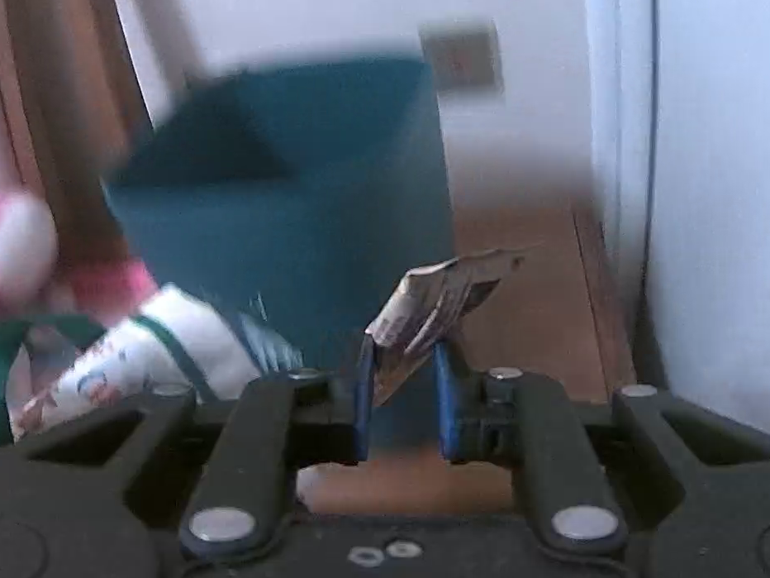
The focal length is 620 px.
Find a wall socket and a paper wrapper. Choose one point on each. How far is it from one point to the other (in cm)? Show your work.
Wall socket: pixel (462, 55), depth ≈ 67.1 cm
Paper wrapper: pixel (439, 294), depth ≈ 12.6 cm
Difference in the image plane ≈ 19.4 cm
Depth difference = 67.1 - 12.6 = 54.5 cm
Total distance = √(difference in the image plane² + depth difference²) = √(19.4² + 54.5²) = 57.8 cm
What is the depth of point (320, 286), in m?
0.395
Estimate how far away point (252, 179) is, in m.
0.565
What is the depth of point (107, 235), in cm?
72.8
